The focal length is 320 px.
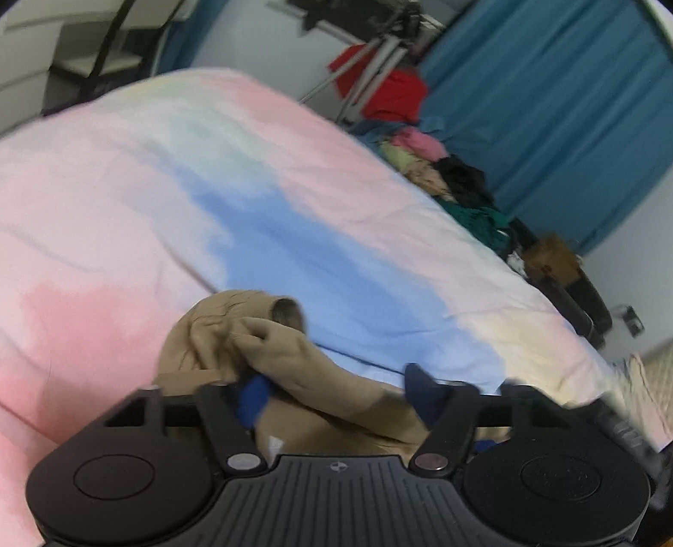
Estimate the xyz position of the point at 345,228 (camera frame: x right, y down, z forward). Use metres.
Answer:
(0.011, -0.052, 0.370)

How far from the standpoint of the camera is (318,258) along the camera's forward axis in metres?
0.31

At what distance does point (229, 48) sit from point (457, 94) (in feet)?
3.94

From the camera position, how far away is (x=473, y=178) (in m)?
1.31

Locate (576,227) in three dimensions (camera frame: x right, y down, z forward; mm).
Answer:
(1468, -303, 1542)

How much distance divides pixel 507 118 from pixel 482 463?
172.6 cm

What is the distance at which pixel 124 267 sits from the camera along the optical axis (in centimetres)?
17.7

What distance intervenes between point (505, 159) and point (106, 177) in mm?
1732

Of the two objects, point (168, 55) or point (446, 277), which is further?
point (168, 55)

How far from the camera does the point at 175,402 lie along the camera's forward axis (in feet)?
0.26

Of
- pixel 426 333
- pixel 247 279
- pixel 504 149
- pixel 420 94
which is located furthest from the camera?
pixel 504 149

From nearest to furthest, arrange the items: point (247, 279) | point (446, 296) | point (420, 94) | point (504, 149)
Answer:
point (247, 279) < point (446, 296) < point (420, 94) < point (504, 149)

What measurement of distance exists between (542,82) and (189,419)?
1.81m

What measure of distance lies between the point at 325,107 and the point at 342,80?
29.8cm

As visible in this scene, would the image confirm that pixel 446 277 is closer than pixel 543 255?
Yes

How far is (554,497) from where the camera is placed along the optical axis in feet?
0.13

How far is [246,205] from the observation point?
0.968 ft

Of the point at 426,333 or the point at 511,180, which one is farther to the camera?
the point at 511,180

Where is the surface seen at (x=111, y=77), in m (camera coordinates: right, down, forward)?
(-0.891, -0.800, 0.851)

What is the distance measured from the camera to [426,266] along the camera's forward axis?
425mm

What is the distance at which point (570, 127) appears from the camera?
1215 mm

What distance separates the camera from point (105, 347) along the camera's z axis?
0.466 feet

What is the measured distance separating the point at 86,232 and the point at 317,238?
8.63 inches
